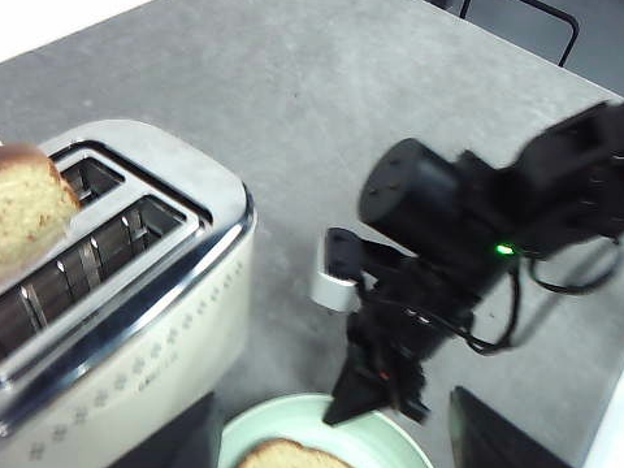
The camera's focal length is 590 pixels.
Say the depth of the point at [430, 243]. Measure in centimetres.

Estimated at 37.1 centimetres.

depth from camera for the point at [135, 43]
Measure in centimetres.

84.7 centimetres, roughly.

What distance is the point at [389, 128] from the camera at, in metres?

Depth: 0.791 metres.

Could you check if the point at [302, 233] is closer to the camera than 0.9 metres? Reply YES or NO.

YES

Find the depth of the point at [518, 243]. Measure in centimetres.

36.6 centimetres from the camera.

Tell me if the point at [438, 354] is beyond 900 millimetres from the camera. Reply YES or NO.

NO

